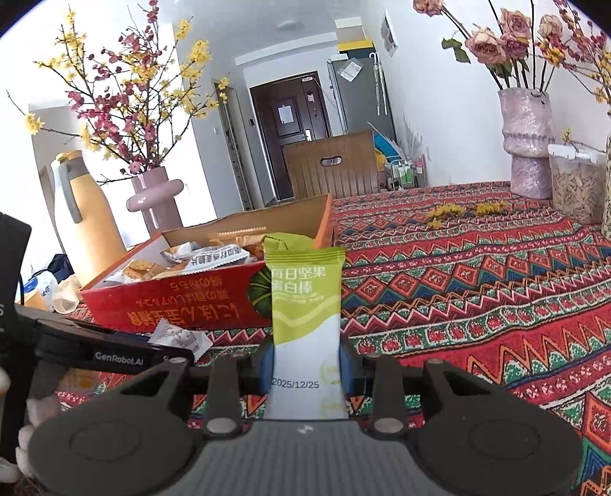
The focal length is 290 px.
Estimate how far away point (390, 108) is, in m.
2.556
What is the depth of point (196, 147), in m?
2.543
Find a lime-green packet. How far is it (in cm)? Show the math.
Location: (306, 279)
Opposite edges: (273, 334), (339, 333)
Apparent size = sqrt((339 - 273)**2 + (334 - 333)**2) = 66 px
Actual size ~ 2.8 cm
Distance = focal length * actual size / apparent size = 290 * 2.8 / 66 = 12.3 cm
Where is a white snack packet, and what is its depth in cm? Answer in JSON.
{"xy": [168, 334], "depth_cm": 25.1}
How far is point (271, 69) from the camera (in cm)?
364.4
